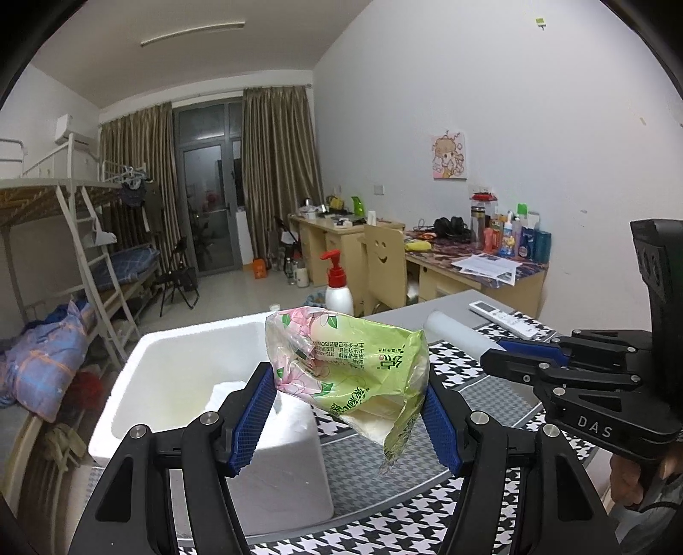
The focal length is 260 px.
Query: What margin of depth does the point at (515, 176) have over the point at (453, 481)? Answer in inches. Leave out the unit.
Result: 31.4
Query: distance camera the point at (249, 179)
Answer in inches. Leave out the unit.
Result: 128.1
Query: Camera distance of the point at (216, 369)? Answer in inches. Leave out the unit.
Result: 10.6
Query: which one is more distant the point at (478, 426) or the point at (528, 277)
Result: point at (528, 277)
Query: What's the distance from my viewpoint to the point at (215, 279)? Answer in inches. Leave out the unit.
Result: 134.2
Query: Please estimate how far the point at (478, 426) lies from the point at (528, 277). Answer in inches. Leave out the unit.
Result: 40.1
